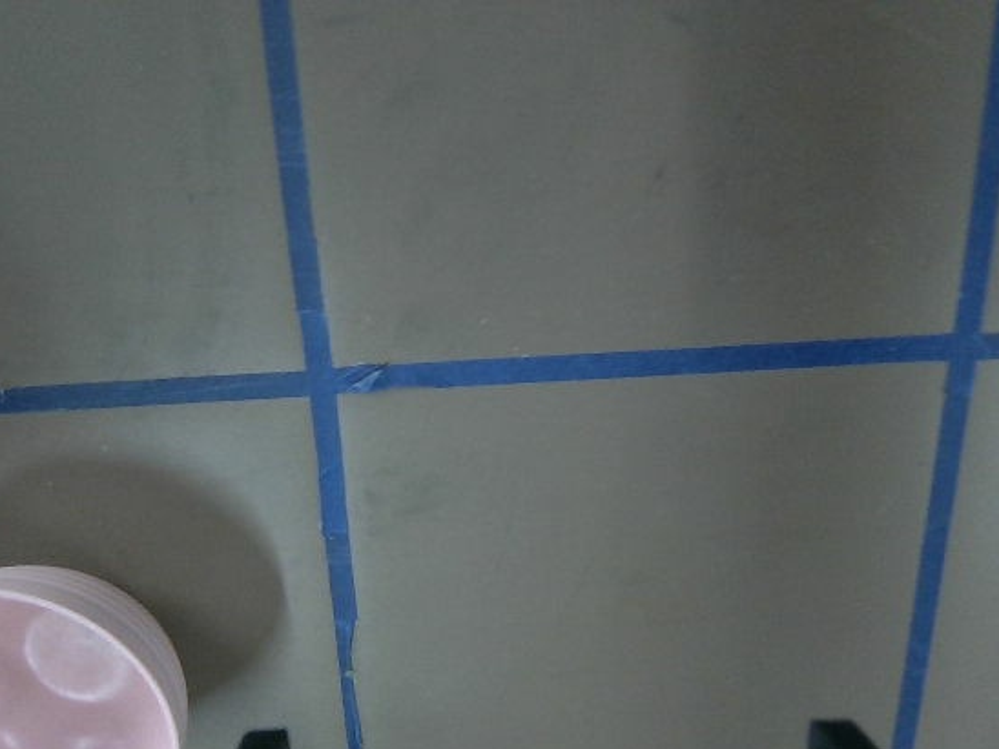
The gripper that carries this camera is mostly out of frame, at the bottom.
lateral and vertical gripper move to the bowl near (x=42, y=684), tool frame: Left: 0.199 m, down: 0.066 m
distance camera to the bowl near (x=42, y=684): 0.357 m
